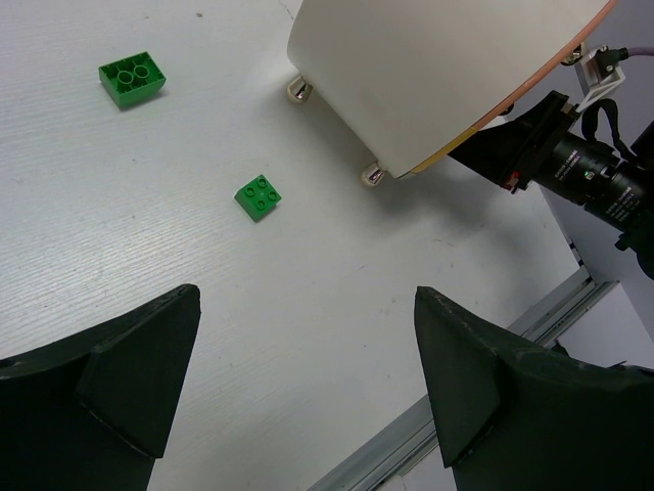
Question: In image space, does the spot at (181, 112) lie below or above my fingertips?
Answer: In the picture, the spot at (181, 112) is above the fingertips.

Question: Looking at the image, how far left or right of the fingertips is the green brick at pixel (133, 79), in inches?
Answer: Best guess: 6.6 inches to the left.

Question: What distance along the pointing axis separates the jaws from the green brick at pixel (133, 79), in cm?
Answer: The green brick at pixel (133, 79) is 26.9 centimetres ahead.

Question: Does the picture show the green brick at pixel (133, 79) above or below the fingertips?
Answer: The green brick at pixel (133, 79) appears above the fingertips in the picture.

